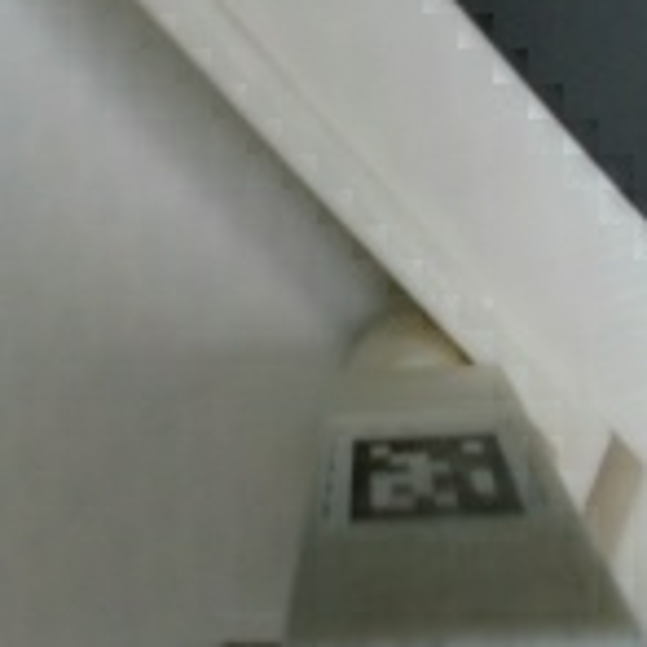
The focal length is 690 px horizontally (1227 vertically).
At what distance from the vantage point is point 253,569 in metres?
0.151

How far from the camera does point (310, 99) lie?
4.55 inches

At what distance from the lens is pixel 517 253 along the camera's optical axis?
0.117 m

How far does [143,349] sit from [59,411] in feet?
0.061

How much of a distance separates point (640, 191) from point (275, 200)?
7.6 cm

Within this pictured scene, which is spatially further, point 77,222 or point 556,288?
point 77,222

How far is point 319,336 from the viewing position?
0.474ft

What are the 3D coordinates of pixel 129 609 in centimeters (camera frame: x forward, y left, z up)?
(15.3, 4.1, -3.4)

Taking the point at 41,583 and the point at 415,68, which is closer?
the point at 415,68

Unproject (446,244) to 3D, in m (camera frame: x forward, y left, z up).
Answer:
(0.117, -0.021, 0.008)

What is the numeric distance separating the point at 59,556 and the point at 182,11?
0.246 ft

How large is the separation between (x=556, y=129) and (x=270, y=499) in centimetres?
7.3

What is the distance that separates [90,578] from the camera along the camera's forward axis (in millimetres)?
153

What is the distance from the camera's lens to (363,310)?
0.143 meters

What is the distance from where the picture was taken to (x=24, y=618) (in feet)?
0.507

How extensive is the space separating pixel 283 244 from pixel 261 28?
3.3 cm

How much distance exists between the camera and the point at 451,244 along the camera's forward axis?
0.117m

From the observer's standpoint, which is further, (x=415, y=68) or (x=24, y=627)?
(x=24, y=627)

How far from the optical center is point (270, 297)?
0.473ft

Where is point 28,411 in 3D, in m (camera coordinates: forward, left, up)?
(0.150, 0.060, -0.010)

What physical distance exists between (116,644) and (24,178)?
0.189ft
